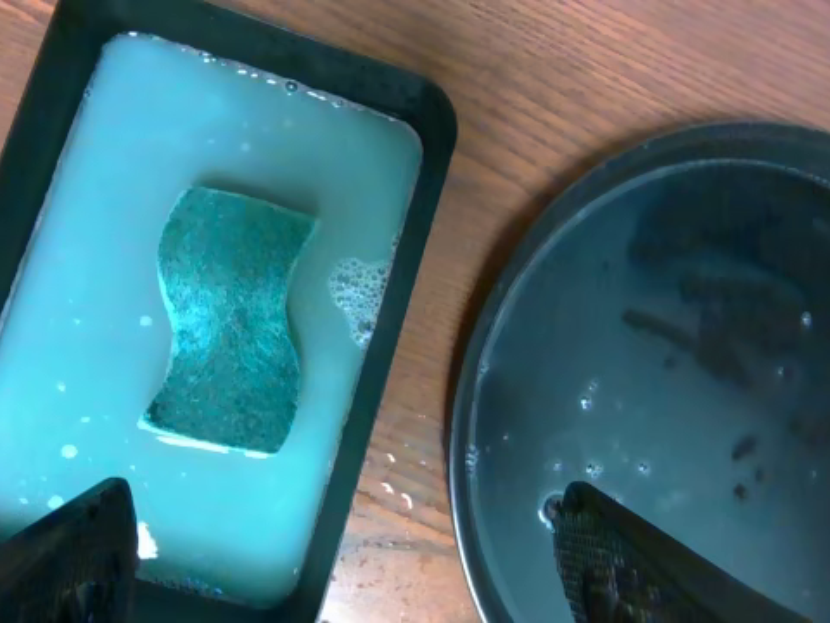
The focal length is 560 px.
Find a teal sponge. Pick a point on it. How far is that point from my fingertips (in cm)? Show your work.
Where the fingertips would meet: at (342, 511), depth ≈ 9.5 cm
Teal sponge: at (230, 321), depth ≈ 25.3 cm
Forward = object depth − fingertip depth = 25.3 − 9.5 = 15.8 cm
Right of the fingertips ≈ -5.2 cm
Down from the fingertips ≈ -3.0 cm
Total distance = √(forward² + right² + down²) = √(15.8² + (-5.2)² + (-3.0)²) = 16.9 cm
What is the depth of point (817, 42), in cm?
34.2
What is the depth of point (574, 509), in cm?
9.0
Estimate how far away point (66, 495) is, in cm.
26.4
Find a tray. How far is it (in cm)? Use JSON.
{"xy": [689, 346], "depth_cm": 31.2}
